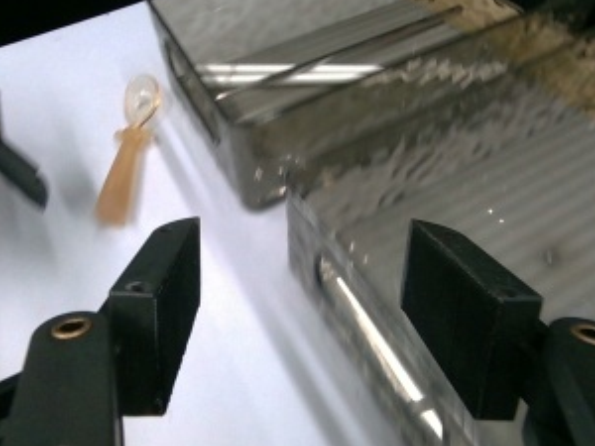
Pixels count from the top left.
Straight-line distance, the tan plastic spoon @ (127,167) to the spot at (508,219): 23.9 cm.
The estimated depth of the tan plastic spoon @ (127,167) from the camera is 27.6 cm.
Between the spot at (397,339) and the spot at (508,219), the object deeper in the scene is the spot at (508,219).
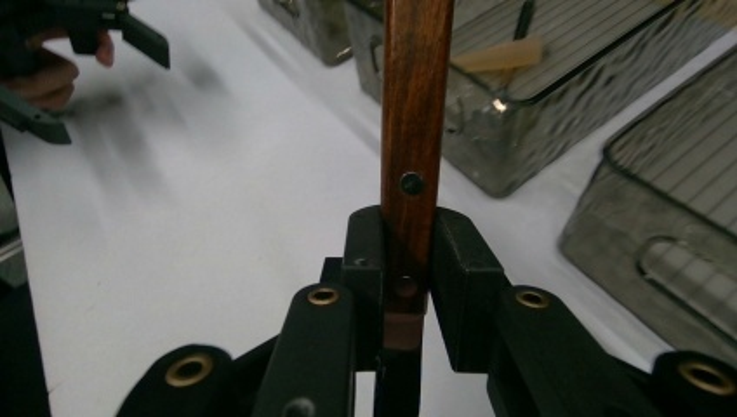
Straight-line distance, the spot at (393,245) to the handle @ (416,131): 2.6 cm.
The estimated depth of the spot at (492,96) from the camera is 17.2 cm.
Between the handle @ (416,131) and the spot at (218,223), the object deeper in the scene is the spot at (218,223).
